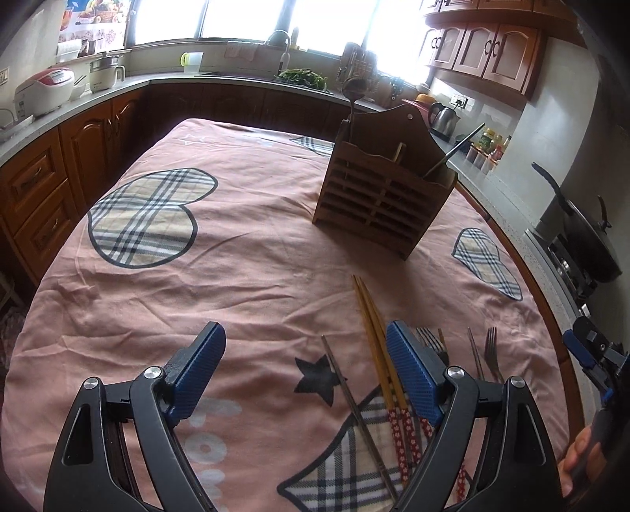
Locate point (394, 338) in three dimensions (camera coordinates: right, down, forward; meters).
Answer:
(0.044, 0.038, 0.107)

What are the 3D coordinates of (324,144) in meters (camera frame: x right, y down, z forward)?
(0.052, -0.283, 0.556)

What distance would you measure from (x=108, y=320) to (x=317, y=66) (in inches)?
74.06

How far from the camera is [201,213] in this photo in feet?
0.89

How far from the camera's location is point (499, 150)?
2.787 feet

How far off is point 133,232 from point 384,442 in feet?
1.05

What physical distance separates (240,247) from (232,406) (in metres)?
0.16

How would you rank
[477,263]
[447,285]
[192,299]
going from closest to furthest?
[192,299] → [447,285] → [477,263]

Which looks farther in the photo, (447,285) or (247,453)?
(447,285)

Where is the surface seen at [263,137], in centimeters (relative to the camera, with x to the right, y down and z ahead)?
(-9.0, -27.4, 50.0)

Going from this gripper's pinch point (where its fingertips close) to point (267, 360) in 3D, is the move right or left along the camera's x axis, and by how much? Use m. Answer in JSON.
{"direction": "left", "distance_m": 0.027}

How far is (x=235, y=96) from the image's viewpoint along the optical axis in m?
1.06

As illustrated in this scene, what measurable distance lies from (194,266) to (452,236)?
1.432 feet

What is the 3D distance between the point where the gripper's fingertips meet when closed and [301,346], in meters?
0.07

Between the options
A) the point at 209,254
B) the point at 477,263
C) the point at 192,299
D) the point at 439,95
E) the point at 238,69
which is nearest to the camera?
the point at 192,299

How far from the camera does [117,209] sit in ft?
0.79

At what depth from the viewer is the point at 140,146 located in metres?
1.11

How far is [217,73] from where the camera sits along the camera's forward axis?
4.059 feet

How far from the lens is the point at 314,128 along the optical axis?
1.23 metres

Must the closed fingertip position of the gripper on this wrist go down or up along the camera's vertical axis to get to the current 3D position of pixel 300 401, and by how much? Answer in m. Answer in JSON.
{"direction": "down", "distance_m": 0.072}

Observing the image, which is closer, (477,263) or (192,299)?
(192,299)

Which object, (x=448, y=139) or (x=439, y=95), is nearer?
(x=448, y=139)

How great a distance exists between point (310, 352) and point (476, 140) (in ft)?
5.19

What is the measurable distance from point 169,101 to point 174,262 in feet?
4.46

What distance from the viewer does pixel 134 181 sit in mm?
286

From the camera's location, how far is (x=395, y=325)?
10.9cm

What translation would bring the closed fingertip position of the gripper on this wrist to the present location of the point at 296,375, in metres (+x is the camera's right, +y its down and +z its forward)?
(-0.005, 0.056, 0.042)
